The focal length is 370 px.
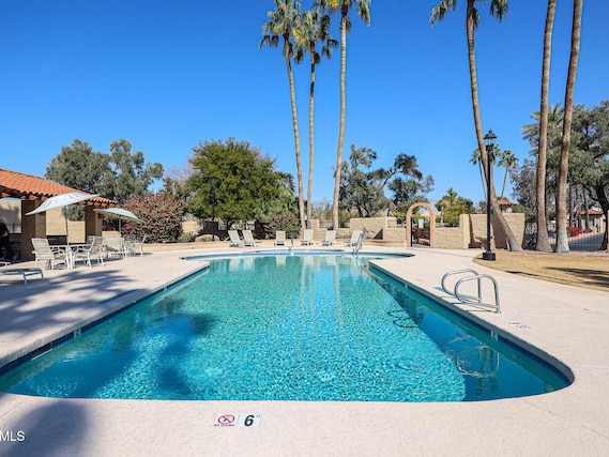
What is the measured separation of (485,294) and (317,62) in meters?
22.1

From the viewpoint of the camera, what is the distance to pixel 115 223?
24104 millimetres

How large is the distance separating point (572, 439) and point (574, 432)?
104 millimetres

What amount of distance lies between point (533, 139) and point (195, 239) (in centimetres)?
3062

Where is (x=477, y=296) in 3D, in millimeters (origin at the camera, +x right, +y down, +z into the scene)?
(2929, 1163, 6421)

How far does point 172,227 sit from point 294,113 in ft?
36.2

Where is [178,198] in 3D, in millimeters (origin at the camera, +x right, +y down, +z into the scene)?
(-9270, -2189, 26787)

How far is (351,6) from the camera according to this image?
2285 centimetres

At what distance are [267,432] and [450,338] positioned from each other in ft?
12.3

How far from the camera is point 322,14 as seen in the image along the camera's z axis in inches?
948

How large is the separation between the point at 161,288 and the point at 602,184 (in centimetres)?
2167

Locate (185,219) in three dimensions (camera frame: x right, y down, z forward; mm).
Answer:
(-8989, -643, 27628)

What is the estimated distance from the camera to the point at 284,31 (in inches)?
956

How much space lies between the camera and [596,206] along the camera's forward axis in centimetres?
6144

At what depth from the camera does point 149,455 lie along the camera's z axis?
198cm

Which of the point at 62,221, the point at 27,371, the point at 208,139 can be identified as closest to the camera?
the point at 27,371

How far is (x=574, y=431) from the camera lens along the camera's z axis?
229cm

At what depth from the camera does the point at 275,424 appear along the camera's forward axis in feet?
7.65

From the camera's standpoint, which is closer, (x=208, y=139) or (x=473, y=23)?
(x=473, y=23)

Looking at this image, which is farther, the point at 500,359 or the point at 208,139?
the point at 208,139

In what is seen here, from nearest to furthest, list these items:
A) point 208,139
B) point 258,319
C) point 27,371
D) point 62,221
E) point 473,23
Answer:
point 27,371, point 258,319, point 473,23, point 62,221, point 208,139

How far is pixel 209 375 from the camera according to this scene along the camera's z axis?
3.97 metres
